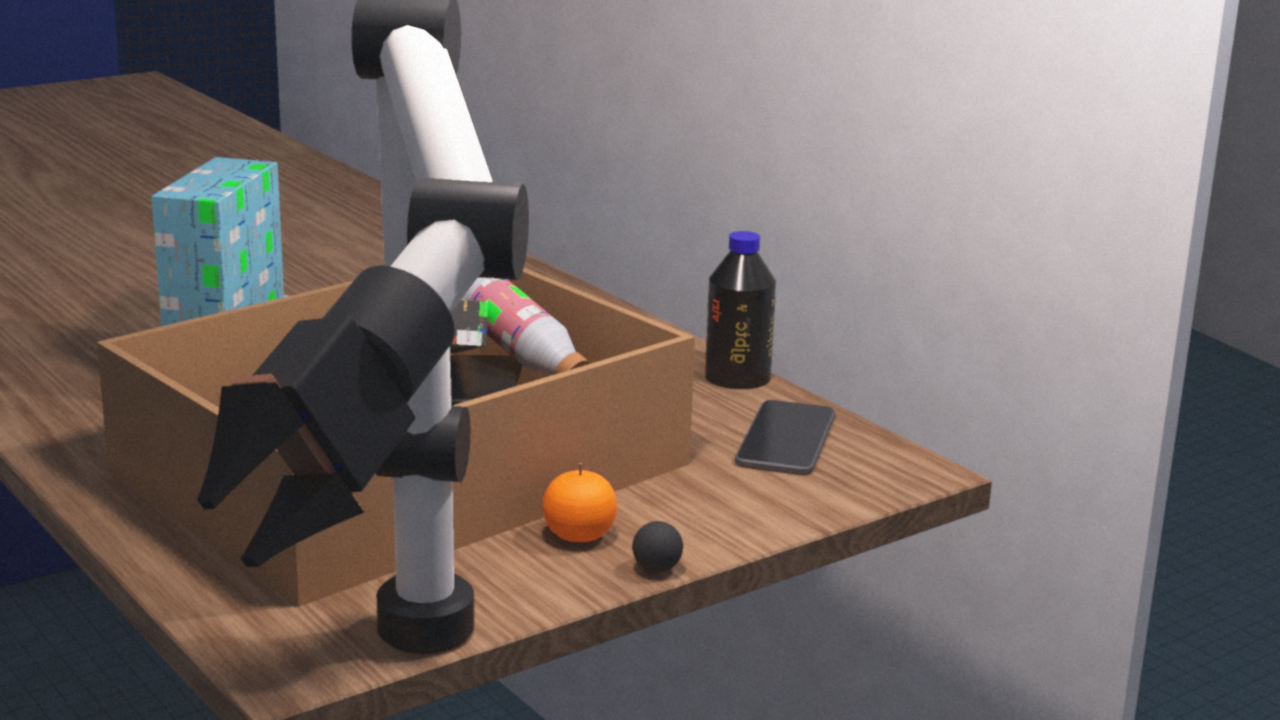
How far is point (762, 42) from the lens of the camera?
6.773ft

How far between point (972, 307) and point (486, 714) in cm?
124.9

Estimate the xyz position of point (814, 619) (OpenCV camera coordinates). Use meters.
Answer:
(0.210, 0.313, 2.199)

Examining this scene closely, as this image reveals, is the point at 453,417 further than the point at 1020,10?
No

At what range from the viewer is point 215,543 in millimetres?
1434

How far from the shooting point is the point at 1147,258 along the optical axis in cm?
168.1

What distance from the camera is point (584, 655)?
2664 millimetres

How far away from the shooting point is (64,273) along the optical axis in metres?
2.035

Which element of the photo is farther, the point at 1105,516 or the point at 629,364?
the point at 1105,516

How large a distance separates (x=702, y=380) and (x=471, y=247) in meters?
0.826

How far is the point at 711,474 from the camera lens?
1586 millimetres

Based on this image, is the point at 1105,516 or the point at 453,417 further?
the point at 1105,516

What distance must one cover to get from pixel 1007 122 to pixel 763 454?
1.450 ft

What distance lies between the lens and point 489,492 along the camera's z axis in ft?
4.759

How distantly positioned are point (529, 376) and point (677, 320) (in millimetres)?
590

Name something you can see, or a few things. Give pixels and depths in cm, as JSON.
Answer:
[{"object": "bottle", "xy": [740, 317], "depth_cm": 174.1}, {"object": "ball", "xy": [657, 546], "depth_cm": 139.4}]

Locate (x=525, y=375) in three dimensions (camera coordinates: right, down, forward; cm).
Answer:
(-11.0, 1.5, 174.5)

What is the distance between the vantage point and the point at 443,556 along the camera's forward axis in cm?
128.6
